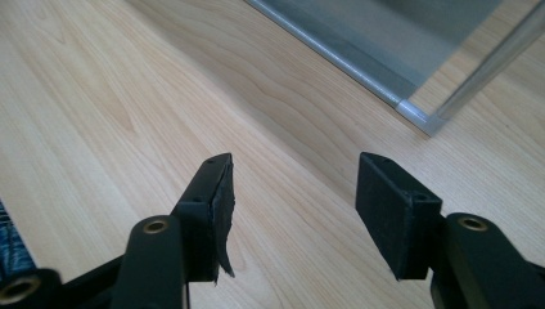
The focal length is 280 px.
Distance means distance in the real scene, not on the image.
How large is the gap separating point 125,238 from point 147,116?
0.105 meters

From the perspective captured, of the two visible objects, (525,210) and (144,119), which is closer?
(525,210)

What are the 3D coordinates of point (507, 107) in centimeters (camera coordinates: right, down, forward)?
(18.4, -3.7, 21.7)

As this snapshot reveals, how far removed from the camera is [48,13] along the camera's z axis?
0.311 m

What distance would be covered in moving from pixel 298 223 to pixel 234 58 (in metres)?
0.161

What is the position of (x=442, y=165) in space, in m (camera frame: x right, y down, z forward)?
(0.128, 0.008, 0.208)

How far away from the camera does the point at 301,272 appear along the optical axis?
0.194 metres

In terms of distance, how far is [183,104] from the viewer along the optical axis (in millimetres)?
250

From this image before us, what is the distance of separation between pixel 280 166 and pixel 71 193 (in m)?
0.177

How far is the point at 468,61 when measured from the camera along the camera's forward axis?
9.20 inches

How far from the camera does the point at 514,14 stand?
24.4cm

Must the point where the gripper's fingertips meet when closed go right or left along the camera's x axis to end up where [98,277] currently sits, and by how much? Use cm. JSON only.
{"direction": "left", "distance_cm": 4.8}

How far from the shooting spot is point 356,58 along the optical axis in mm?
245

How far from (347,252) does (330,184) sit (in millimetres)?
50

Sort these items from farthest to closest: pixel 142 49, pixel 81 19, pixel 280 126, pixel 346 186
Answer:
1. pixel 81 19
2. pixel 142 49
3. pixel 280 126
4. pixel 346 186

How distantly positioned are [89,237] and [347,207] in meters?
0.201

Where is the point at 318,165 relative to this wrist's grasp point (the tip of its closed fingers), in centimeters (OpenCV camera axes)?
(2.7, 0.2, 10.6)

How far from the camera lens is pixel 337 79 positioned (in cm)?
24.3

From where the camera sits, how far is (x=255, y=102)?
0.244 metres

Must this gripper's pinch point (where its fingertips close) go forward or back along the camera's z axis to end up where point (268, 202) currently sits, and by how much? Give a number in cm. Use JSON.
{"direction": "forward", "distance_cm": 10.0}

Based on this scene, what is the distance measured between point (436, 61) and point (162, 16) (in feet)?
0.880

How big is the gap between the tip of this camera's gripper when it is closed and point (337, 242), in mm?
109

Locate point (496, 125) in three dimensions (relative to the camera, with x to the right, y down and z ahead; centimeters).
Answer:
(17.3, -2.2, 21.4)

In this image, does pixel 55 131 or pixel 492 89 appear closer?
pixel 492 89

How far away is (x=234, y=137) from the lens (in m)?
0.235

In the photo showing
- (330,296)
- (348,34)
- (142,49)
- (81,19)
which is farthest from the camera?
(81,19)

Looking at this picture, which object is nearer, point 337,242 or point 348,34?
point 337,242
